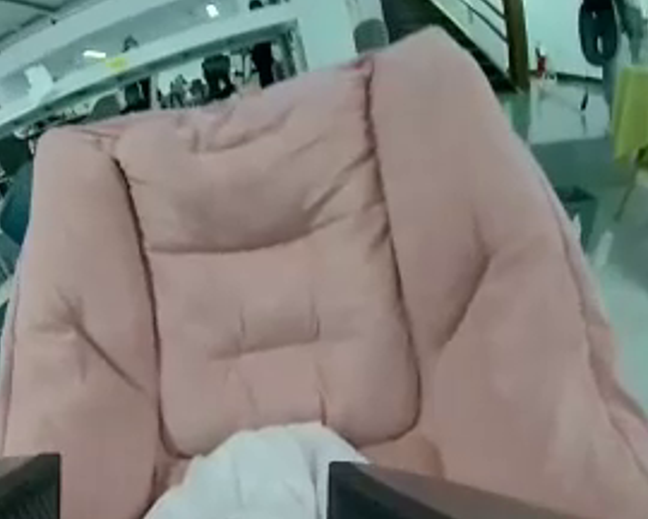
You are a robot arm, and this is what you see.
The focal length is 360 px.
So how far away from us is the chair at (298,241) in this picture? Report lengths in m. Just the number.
0.497
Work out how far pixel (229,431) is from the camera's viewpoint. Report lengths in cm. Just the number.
42.7
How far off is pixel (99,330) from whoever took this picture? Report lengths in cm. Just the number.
37.6
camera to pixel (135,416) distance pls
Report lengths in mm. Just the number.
371
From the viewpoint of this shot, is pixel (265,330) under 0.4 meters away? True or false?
false
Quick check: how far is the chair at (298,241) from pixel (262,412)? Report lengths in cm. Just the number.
23.1
